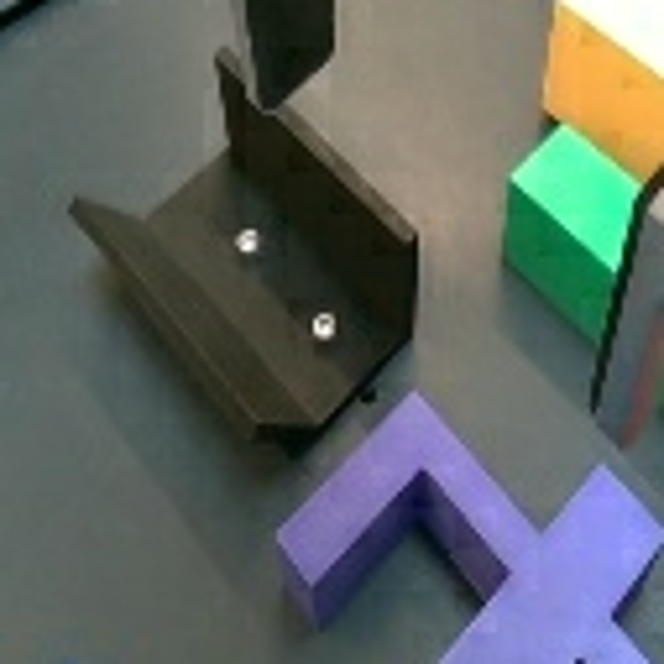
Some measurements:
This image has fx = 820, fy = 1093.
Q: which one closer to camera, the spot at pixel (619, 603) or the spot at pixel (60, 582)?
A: The spot at pixel (619, 603).
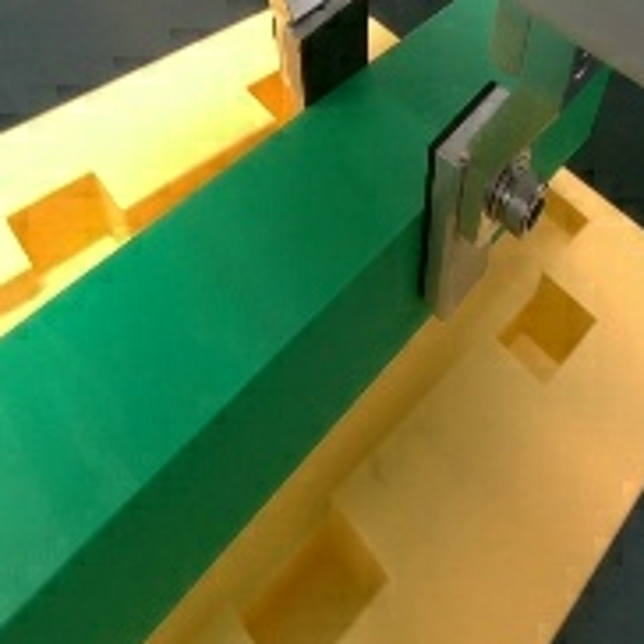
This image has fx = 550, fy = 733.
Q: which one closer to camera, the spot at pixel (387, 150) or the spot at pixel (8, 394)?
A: The spot at pixel (8, 394).
